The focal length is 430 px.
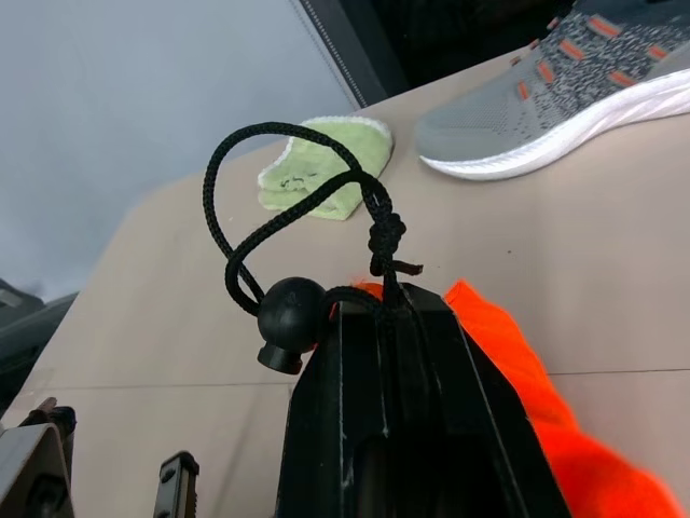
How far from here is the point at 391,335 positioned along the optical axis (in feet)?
0.25

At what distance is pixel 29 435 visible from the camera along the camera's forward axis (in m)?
0.12

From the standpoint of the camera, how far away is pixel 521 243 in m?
0.33

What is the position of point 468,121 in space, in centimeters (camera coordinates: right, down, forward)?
(11.5, -12.2, 37.7)

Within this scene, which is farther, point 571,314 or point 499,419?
point 571,314

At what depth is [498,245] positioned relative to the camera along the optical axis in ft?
1.12

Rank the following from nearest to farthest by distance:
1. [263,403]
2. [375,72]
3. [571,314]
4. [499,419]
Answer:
1. [499,419]
2. [571,314]
3. [263,403]
4. [375,72]

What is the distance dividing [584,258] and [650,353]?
7.8cm

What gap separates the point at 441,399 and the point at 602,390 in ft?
0.78

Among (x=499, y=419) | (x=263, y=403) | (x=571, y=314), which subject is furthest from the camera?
(x=263, y=403)

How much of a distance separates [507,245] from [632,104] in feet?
0.46

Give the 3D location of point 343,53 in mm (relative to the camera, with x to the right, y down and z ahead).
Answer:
(7, -334, 686)

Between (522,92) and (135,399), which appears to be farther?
(135,399)

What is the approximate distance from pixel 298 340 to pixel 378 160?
384 millimetres

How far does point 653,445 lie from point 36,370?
0.74 meters

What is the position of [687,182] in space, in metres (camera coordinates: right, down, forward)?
(0.243, -0.053, 0.292)

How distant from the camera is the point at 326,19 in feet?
2.15

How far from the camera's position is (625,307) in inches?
10.43

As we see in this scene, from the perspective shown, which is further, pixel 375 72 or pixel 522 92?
pixel 375 72

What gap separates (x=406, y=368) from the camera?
6.8 centimetres

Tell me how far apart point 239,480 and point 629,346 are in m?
0.29

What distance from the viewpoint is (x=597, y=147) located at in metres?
0.35

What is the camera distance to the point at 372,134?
1.510 feet
